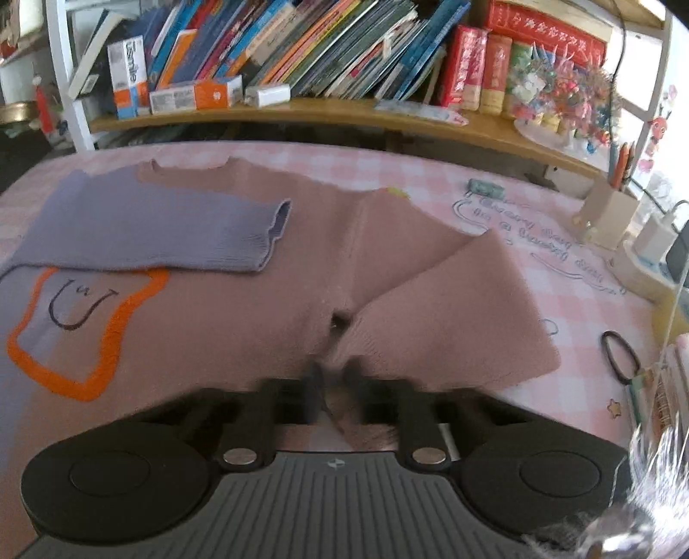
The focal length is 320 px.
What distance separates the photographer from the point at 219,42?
0.360 meters

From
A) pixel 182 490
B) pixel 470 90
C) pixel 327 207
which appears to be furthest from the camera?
pixel 470 90

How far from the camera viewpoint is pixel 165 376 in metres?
0.160

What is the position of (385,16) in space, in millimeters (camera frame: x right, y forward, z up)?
(71, 313, 363)

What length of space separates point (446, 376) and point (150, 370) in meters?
0.162

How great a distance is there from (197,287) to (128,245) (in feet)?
0.297

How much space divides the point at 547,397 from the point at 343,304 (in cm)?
14.5

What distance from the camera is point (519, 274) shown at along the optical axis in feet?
0.631

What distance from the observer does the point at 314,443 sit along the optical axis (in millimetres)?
135

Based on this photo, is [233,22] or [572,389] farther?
[233,22]

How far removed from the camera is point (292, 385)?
0.093 metres

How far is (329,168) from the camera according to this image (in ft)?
1.114

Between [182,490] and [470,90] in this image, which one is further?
[470,90]

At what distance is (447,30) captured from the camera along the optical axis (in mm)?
305

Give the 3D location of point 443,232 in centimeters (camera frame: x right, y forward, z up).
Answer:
(8.8, 24.5, 4.3)

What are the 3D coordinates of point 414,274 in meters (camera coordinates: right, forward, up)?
(0.053, 0.204, 0.008)

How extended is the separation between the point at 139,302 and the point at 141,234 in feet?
0.257

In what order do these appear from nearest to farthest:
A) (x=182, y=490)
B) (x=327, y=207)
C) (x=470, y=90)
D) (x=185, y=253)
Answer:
(x=182, y=490) < (x=185, y=253) < (x=327, y=207) < (x=470, y=90)

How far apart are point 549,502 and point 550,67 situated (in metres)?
0.481

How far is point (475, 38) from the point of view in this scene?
305 mm

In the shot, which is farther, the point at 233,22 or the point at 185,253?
the point at 233,22

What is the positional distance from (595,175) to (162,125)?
2.520 ft

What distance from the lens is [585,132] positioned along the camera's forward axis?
1.040ft
